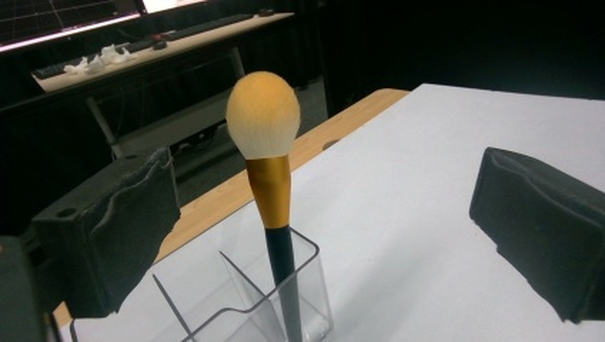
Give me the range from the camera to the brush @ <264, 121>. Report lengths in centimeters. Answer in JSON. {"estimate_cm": 17.9}
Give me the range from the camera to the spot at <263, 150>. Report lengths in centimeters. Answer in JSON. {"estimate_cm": 18.6}
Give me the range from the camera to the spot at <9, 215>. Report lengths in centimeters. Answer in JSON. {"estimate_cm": 149.6}
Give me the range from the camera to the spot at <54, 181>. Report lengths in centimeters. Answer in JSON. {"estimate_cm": 157.1}
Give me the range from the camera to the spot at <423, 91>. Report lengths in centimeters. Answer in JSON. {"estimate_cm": 59.0}
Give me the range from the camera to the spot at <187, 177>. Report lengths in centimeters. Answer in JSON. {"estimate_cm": 185.1}
